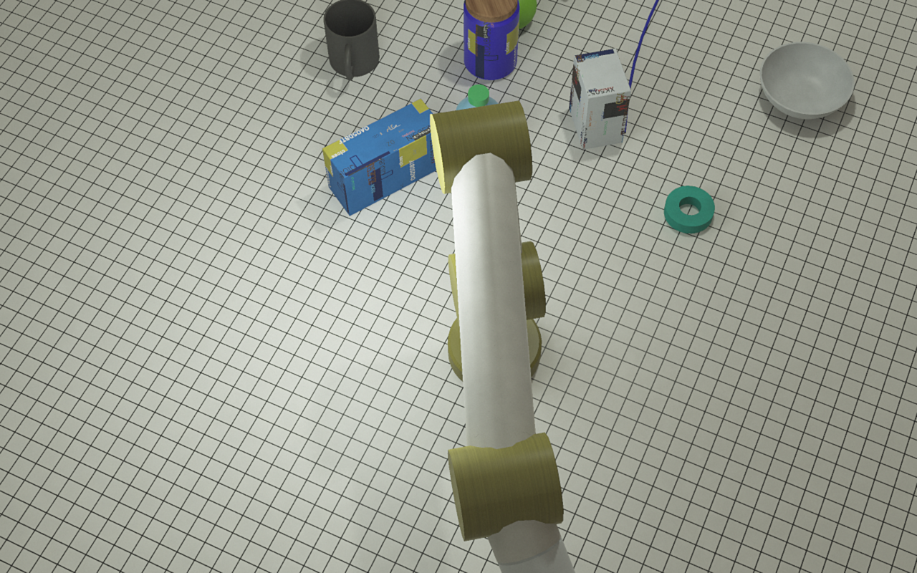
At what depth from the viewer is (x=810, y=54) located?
1983 millimetres

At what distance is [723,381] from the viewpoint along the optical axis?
68.30 inches

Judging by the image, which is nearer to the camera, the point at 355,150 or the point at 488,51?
the point at 355,150

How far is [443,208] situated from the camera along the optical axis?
74.10 inches

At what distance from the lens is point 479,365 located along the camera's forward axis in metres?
1.382

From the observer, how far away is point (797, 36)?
6.702ft

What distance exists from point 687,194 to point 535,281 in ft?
1.338

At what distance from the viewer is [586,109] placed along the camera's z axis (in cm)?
185.7

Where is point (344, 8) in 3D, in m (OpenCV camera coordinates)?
(-0.175, -0.429, 1.984)

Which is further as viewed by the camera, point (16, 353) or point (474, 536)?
point (16, 353)

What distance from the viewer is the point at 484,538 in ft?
5.334

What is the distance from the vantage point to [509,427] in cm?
134.8

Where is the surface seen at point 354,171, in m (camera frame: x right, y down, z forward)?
(-0.145, -0.160, 1.799)

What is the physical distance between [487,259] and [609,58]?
56.2 cm

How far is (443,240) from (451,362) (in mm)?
210

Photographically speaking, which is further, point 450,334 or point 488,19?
point 488,19

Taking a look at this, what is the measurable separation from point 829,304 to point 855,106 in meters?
0.360
